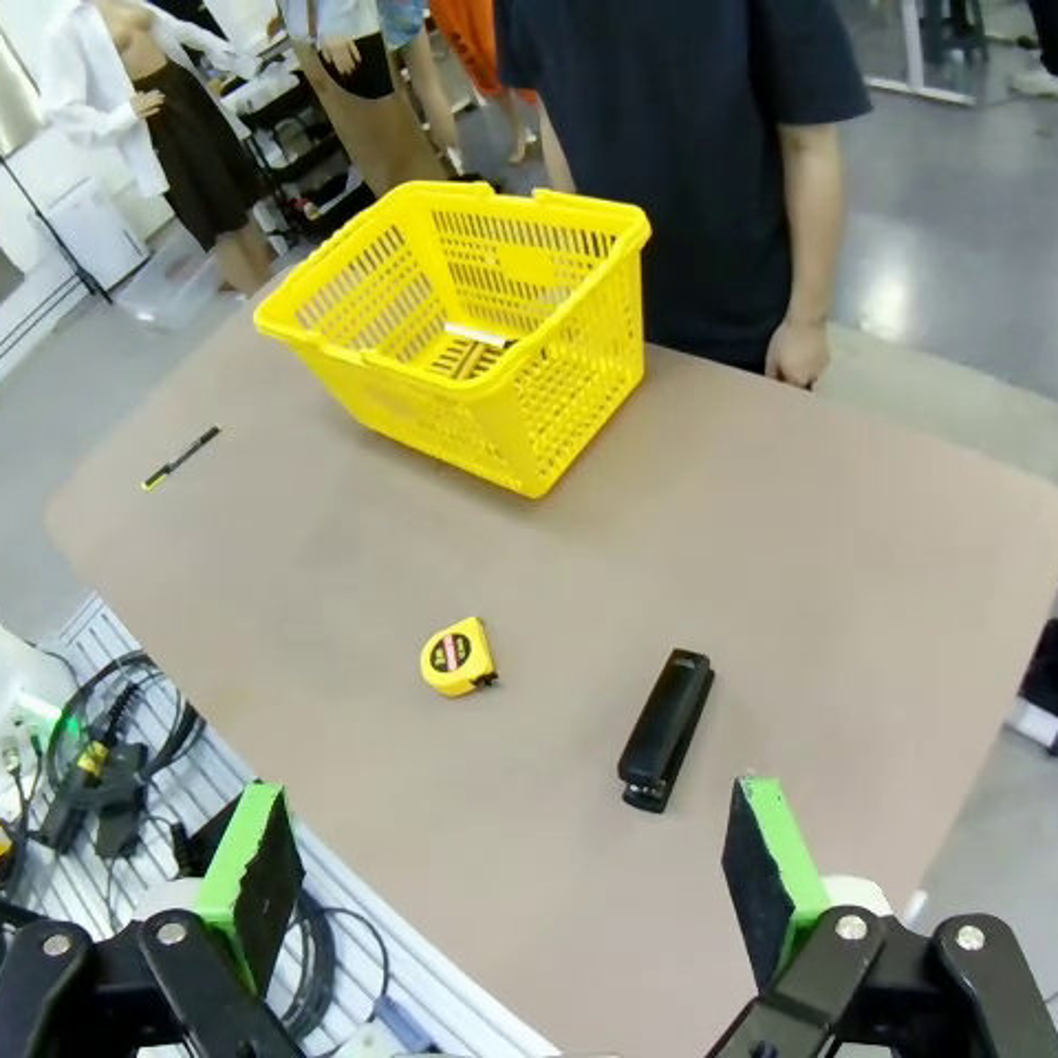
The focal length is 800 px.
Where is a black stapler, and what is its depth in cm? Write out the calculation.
Position in the image: (649, 765)
Opposite edges: (635, 804), (691, 654)
Span in the image = sqrt((691 - 635)^2 + (804 - 654)^2) = 160 px
Actual span ≈ 11.7 cm
Depth = focal length * actual span / span in the image = 800 * 11.7 / 160 = 58.5 cm
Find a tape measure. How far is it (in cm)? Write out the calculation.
Position in the image: (459, 666)
Opposite edges: (421, 672), (488, 649)
Span in the image = sqrt((488 - 421)^2 + (672 - 649)^2) = 71 px
Actual span ≈ 6.0 cm
Depth = focal length * actual span / span in the image = 800 * 6.0 / 71 = 67.6 cm
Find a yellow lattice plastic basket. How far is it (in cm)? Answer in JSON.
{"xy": [468, 318], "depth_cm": 94.7}
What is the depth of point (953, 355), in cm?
187.2
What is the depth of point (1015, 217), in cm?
209.4
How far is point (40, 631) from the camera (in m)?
2.31
